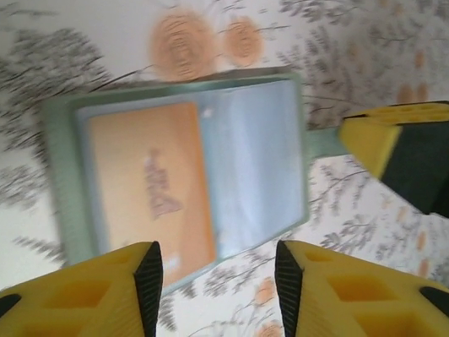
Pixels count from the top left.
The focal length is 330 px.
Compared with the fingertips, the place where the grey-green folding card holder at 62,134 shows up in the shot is higher.
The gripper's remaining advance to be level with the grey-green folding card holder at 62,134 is 2.2 inches.
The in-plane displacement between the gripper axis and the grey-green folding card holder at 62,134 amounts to 2.6 inches to the left and 0.5 inches up.
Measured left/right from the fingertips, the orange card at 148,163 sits 1.3 inches to the left.
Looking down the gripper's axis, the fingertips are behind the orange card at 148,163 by 2.5 inches.
